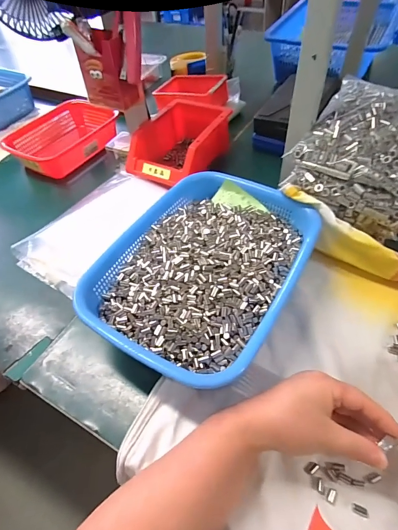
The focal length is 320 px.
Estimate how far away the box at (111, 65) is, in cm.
49.6
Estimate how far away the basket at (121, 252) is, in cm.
40.0
